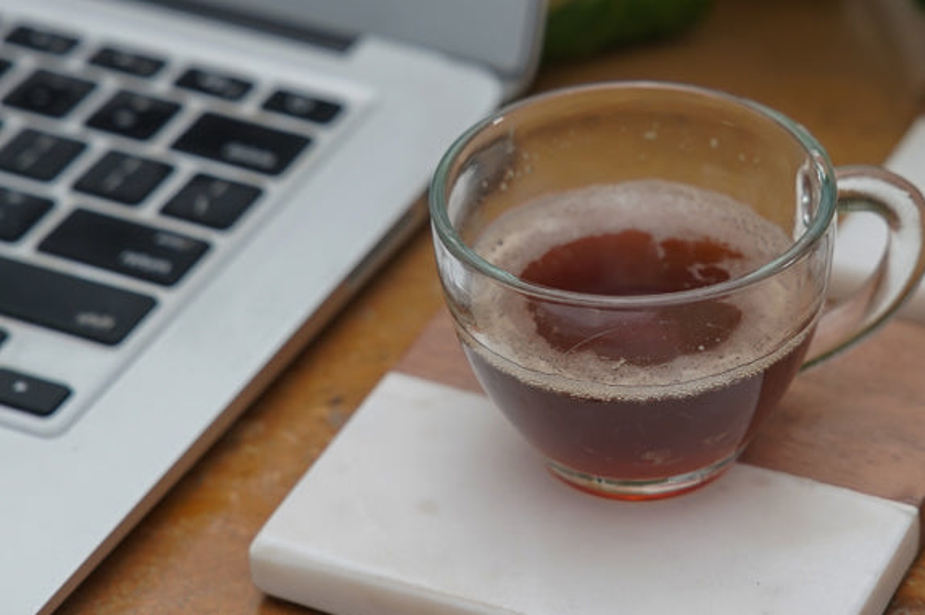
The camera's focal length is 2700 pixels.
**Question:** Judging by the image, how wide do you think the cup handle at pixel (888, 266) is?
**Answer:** Around 21 millimetres across.

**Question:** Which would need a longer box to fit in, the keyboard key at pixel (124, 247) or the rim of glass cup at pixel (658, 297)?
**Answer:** Going with the rim of glass cup.

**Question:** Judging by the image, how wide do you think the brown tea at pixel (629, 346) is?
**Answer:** 65 millimetres, roughly.

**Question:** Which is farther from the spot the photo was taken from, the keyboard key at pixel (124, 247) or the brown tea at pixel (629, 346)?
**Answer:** The keyboard key is the more distant one.

